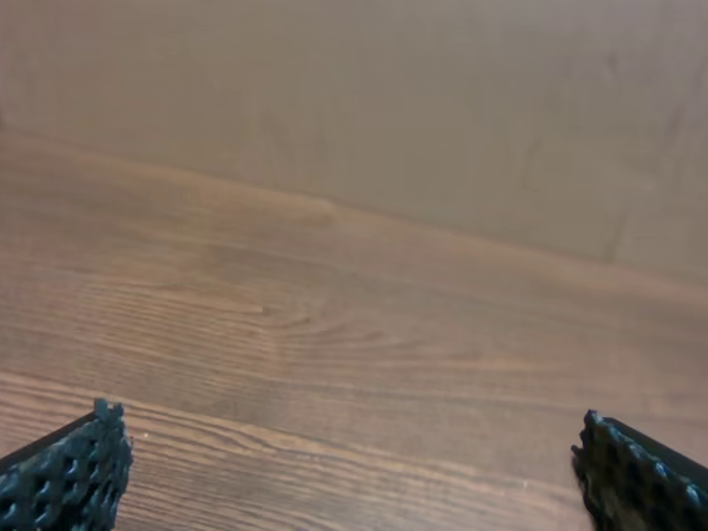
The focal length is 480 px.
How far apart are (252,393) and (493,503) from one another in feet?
0.544

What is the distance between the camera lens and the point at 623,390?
0.401 m

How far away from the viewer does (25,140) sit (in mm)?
610

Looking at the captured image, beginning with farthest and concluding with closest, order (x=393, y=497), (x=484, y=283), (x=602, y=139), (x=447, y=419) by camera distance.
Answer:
1. (x=602, y=139)
2. (x=484, y=283)
3. (x=447, y=419)
4. (x=393, y=497)

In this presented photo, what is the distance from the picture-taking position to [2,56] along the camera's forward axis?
590 mm

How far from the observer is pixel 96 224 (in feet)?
1.539

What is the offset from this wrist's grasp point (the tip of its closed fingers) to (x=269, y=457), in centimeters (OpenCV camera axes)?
(-5.0, 8.0, 18.7)

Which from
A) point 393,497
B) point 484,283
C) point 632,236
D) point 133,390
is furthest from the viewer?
point 632,236

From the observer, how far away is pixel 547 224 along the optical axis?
617mm

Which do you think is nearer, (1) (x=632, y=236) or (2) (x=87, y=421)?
(2) (x=87, y=421)

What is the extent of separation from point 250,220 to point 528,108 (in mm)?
346

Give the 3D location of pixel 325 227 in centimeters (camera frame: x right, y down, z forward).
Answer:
(-3.3, -4.4, 55.7)

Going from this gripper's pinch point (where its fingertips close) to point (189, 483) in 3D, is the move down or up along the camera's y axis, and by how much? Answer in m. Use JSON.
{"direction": "down", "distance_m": 0.084}

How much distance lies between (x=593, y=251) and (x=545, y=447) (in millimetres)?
379

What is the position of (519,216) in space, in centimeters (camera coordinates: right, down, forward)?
(21.4, -6.4, 61.5)

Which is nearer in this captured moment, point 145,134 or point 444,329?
point 444,329

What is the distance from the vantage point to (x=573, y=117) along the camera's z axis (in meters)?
0.554

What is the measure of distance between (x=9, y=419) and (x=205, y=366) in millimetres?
114

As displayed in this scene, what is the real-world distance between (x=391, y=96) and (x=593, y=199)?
0.283 m

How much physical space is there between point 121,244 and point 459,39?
1.359ft

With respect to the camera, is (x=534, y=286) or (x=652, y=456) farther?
(x=534, y=286)

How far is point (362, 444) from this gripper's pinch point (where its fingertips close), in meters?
0.223

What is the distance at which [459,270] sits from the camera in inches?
20.81

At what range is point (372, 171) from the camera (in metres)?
0.606

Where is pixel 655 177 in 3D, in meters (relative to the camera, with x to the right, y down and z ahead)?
(0.367, -0.107, 0.576)

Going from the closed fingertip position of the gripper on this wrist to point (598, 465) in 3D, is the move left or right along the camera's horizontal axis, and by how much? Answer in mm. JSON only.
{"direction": "right", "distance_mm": 46}

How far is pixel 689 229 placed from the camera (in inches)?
23.68
